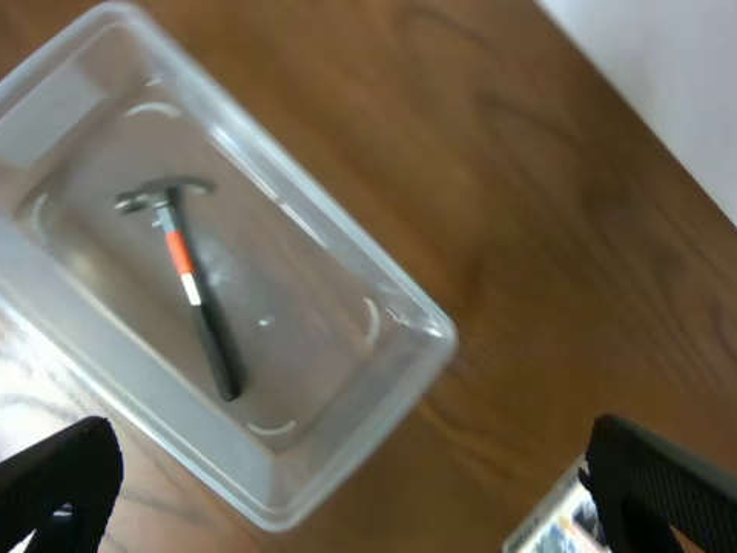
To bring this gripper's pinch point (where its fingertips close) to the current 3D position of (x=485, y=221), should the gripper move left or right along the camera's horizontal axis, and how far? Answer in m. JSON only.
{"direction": "right", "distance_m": 0.109}

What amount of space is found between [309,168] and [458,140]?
0.135m

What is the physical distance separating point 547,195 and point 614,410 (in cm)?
21.3

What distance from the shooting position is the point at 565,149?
0.465m

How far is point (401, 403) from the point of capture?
1.099ft

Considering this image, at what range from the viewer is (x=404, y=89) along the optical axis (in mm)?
433

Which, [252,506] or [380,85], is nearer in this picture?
[252,506]

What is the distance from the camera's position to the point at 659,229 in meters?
0.487

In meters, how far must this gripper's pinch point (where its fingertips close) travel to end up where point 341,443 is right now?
0.272

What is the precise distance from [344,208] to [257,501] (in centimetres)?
23.6

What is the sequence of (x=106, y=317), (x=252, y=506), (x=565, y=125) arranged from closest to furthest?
(x=252, y=506)
(x=106, y=317)
(x=565, y=125)

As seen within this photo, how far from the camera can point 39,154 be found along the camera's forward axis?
1.156 ft

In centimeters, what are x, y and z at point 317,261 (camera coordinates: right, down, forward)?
(-4.4, -1.2, 42.0)

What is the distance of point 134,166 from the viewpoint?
388mm

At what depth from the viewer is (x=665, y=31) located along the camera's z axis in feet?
1.292

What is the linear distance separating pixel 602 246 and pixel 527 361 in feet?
0.425

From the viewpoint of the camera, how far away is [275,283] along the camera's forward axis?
41.3 centimetres

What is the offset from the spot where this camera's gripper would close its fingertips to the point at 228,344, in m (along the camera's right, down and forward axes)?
(-0.111, 0.022, 0.310)

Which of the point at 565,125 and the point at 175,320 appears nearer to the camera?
the point at 175,320

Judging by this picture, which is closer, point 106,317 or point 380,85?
point 106,317

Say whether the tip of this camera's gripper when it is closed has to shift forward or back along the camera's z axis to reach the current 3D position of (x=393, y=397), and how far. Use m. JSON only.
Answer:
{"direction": "forward", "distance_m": 0.249}

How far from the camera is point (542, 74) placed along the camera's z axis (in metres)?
0.459

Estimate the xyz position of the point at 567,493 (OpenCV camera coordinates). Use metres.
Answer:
(0.177, 0.194, 0.453)

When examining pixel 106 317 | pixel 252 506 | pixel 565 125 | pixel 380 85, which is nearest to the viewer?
pixel 252 506

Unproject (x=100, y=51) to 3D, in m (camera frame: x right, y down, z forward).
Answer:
(-0.177, -0.149, 0.317)

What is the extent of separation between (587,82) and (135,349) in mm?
463

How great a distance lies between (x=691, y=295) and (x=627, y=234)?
3.62 inches
